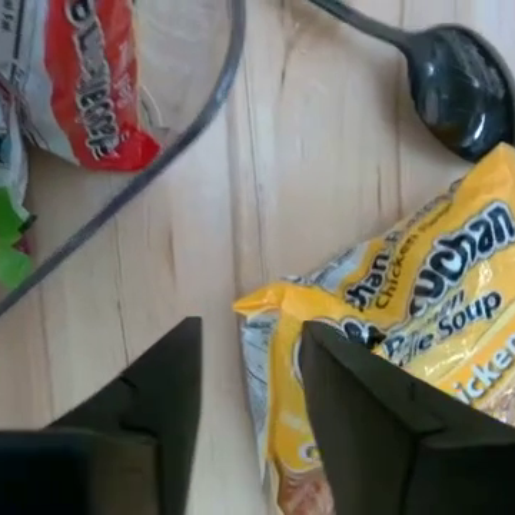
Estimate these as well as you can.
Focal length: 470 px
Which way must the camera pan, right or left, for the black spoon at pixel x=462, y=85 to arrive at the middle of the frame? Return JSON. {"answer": "right"}
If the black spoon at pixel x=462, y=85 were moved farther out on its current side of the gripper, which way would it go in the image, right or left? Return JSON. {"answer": "right"}
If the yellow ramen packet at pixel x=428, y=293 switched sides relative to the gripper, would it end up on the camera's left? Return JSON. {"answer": "yes"}
